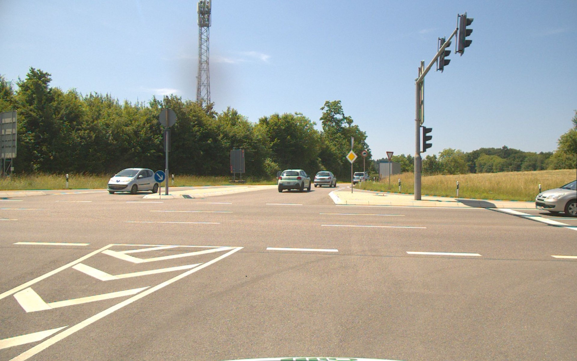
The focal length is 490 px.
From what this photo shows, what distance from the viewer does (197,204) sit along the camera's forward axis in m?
21.1

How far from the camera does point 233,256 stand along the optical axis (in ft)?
30.1

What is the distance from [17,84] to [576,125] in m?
80.7

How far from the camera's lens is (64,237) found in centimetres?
1122

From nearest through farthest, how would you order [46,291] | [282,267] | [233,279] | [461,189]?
[46,291], [233,279], [282,267], [461,189]

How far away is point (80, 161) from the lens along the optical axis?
168ft

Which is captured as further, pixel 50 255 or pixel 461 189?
pixel 461 189

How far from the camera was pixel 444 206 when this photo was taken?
21.9 m

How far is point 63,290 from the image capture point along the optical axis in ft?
20.8

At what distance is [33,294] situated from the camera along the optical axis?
6099mm

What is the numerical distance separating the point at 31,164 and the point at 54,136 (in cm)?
362

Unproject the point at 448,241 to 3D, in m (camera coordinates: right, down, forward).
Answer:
(3.70, 1.46, 11.57)

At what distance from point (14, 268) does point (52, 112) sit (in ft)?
163

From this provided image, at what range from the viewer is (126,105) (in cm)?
6341

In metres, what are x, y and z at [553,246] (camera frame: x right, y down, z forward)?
(5.91, 1.50, 11.00)

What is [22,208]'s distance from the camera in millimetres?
19026

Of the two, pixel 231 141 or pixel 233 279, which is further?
pixel 231 141

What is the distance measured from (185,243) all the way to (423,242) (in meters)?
5.40

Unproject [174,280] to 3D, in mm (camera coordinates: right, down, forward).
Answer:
(-1717, 1420, 7019)

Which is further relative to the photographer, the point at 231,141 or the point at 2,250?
the point at 231,141

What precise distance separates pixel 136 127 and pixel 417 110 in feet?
130

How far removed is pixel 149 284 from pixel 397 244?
6065mm

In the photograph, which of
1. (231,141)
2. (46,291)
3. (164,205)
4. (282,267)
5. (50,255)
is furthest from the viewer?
(231,141)
